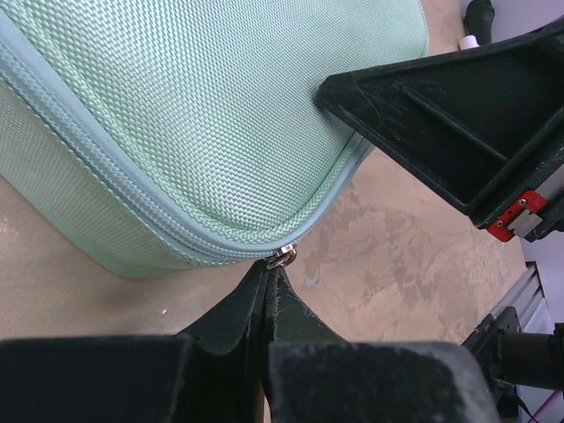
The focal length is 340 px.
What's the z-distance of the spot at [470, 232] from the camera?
Approx. 47.5 centimeters

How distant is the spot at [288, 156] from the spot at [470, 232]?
Approx. 43.0 centimeters

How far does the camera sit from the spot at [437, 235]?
Approx. 40.6 centimeters

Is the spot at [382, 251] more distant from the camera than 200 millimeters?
Yes

